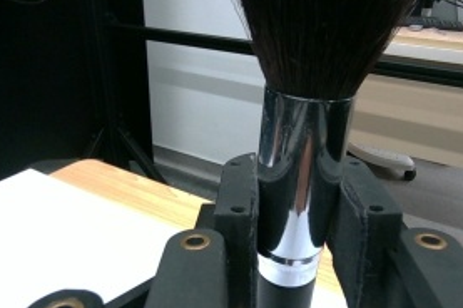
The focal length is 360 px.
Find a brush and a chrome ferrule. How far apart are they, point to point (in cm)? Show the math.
Brush: pixel (325, 7), depth ≈ 6.4 cm
Chrome ferrule: pixel (305, 124), depth ≈ 7.7 cm
Gap across the image ≈ 1.9 cm
Depth gap = 7.7 - 6.4 = 1.3 cm
Distance = sqrt(gap across the image^2 + depth gap^2) = sqrt(1.9^2 + 1.3^2) = 2.3 cm
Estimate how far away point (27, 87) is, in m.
1.325
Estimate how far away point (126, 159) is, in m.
1.682
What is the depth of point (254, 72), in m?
1.483
